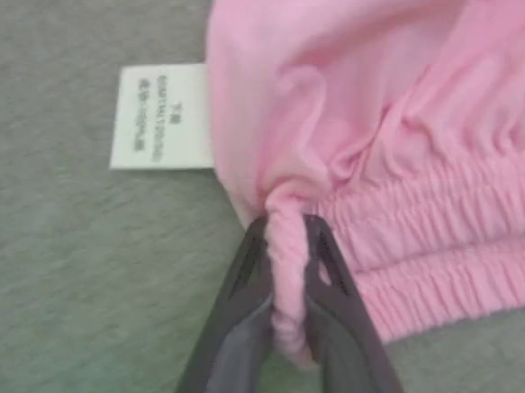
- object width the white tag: 2.2 centimetres
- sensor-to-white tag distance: 10.5 centimetres
